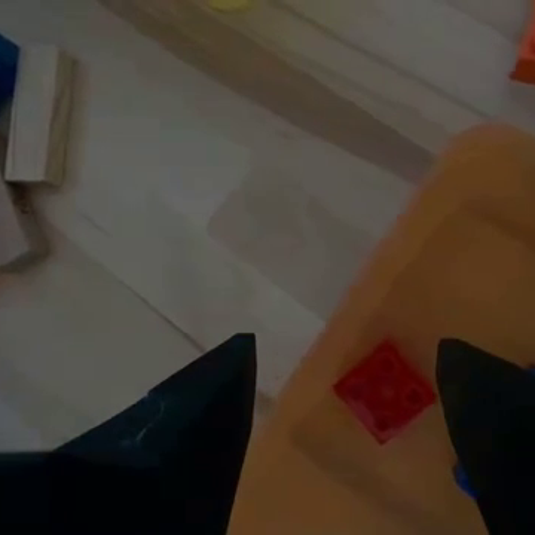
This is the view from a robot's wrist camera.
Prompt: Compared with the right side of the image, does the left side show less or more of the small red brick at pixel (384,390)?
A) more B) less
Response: B

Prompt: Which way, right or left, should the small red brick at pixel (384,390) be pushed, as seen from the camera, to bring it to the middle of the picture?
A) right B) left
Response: B

